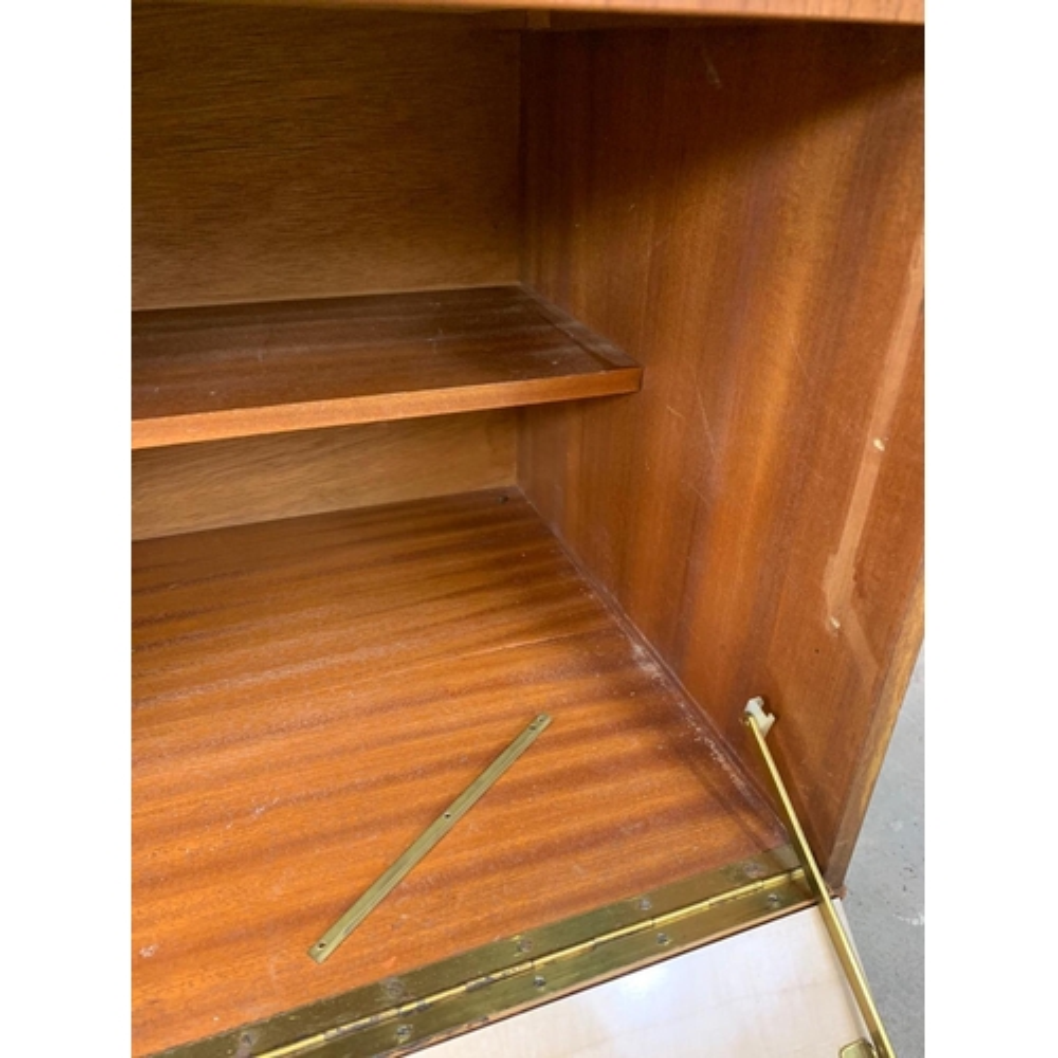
distance from the brass rod near 426,843 to the wooden shelf near 360,362 is roughly 0.306 m
